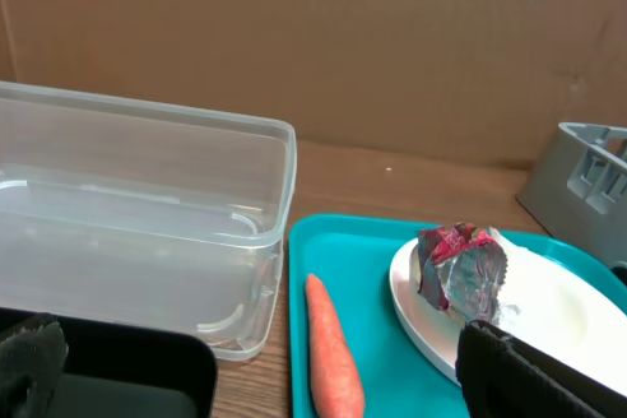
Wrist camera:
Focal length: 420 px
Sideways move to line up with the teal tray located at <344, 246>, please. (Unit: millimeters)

78 mm right

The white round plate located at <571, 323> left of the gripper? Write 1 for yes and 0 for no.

0

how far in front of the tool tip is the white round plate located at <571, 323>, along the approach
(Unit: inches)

Around 6.4 in

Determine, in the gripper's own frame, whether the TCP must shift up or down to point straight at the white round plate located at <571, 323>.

Down

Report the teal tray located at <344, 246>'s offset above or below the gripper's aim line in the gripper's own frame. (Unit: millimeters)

149 mm down

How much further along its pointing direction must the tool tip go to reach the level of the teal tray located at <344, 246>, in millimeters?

Around 259 mm

